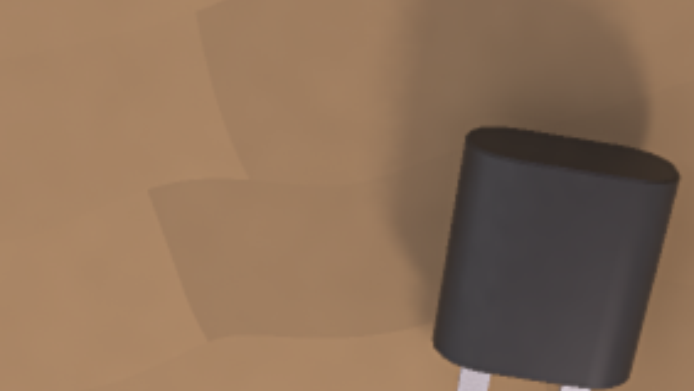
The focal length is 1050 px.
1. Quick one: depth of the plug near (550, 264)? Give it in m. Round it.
About 0.20 m.
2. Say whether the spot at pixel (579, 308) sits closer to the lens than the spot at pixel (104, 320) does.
Yes.
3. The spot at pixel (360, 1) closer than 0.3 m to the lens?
Yes.
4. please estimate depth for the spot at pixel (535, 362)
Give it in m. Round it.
About 0.21 m.
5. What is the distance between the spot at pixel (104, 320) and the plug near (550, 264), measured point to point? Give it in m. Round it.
About 0.11 m.
